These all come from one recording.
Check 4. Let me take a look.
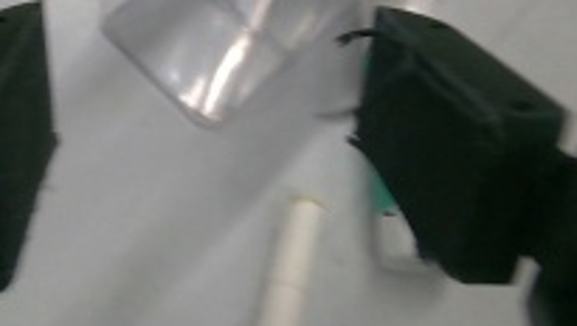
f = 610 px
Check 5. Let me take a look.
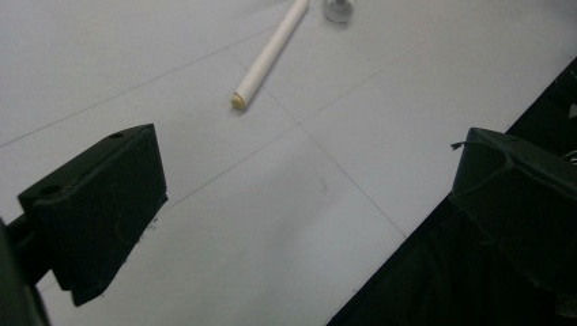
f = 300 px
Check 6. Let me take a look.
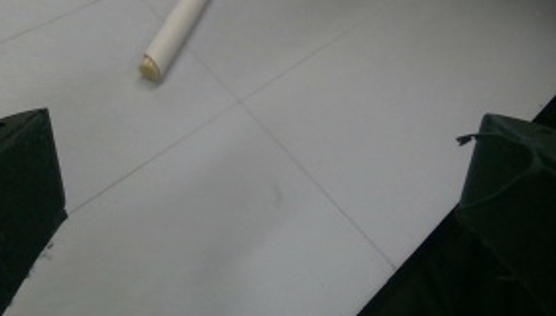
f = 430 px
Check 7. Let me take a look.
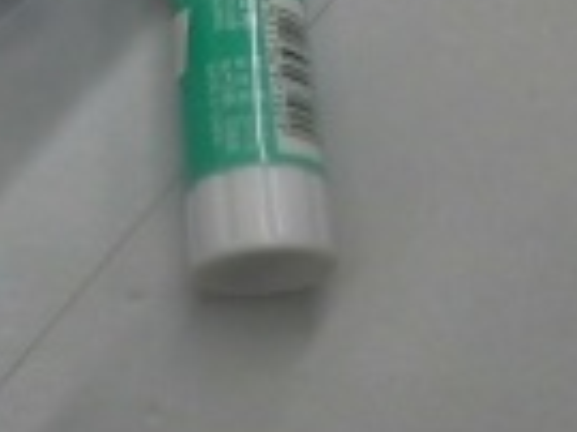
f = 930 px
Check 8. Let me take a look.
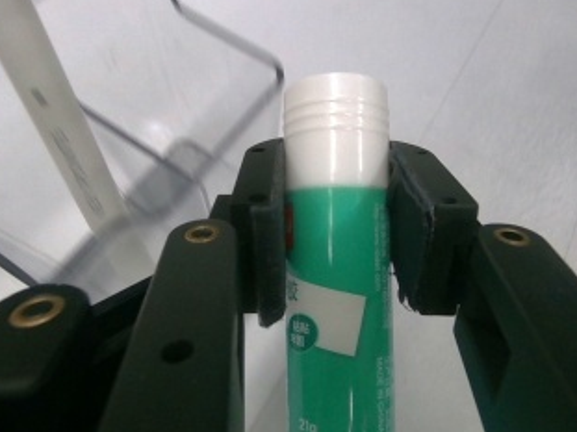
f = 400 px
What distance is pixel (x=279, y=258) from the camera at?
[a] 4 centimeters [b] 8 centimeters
[b] 8 centimeters
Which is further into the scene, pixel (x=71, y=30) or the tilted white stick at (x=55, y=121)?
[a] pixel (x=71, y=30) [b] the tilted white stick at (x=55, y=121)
[a] pixel (x=71, y=30)
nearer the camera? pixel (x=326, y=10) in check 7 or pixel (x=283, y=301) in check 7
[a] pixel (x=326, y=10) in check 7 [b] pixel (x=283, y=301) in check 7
[b] pixel (x=283, y=301) in check 7
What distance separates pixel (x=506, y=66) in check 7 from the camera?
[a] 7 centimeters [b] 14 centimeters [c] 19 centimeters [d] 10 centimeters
[c] 19 centimeters
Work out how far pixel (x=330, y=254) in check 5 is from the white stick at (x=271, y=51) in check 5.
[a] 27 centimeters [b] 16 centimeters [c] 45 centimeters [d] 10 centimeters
[b] 16 centimeters
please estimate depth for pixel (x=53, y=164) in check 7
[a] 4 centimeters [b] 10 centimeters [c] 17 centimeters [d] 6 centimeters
[c] 17 centimeters
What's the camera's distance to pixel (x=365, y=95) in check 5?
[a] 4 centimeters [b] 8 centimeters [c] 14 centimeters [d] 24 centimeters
[d] 24 centimeters
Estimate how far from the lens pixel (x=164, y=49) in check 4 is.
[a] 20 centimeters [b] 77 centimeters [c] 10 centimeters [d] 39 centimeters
[a] 20 centimeters
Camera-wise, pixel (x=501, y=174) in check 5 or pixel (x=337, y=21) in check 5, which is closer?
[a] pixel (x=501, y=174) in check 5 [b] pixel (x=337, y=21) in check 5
[a] pixel (x=501, y=174) in check 5
